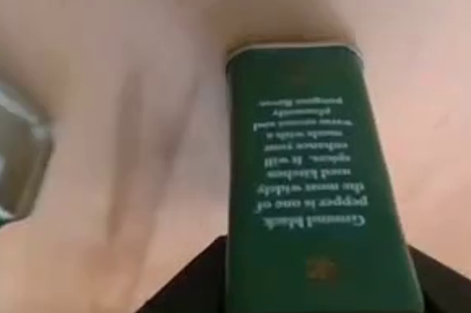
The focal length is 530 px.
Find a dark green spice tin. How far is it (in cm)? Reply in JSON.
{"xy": [325, 307], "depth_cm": 7.2}
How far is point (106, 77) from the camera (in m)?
0.124
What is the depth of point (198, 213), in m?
0.156
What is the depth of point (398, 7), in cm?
11.7
